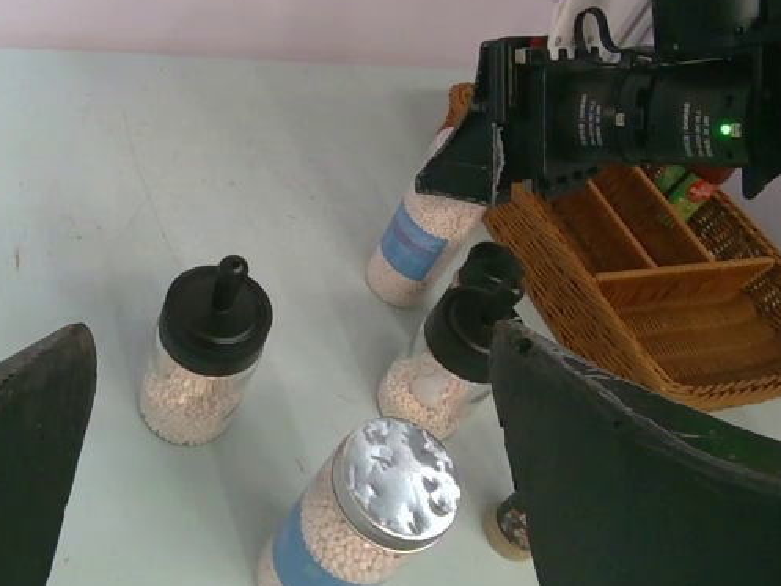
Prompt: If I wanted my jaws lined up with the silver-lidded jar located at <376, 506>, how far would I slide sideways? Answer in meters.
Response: right: 0.034

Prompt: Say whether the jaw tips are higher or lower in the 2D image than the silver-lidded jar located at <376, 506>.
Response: Higher

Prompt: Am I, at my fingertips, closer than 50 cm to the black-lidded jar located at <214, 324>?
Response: Yes

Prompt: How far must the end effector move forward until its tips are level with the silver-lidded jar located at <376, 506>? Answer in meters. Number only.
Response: 0.019

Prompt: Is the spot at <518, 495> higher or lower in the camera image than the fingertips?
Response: Lower

